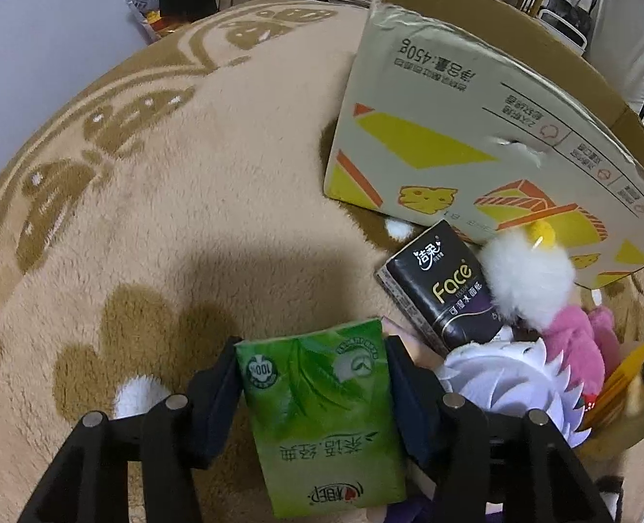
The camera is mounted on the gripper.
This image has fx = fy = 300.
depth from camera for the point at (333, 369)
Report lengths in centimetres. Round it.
9cm
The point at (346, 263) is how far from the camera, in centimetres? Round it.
15cm
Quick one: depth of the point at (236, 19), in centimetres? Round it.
30cm
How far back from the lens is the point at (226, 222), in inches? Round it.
6in
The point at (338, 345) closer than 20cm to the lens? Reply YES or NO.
YES
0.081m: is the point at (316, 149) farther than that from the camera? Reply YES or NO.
YES
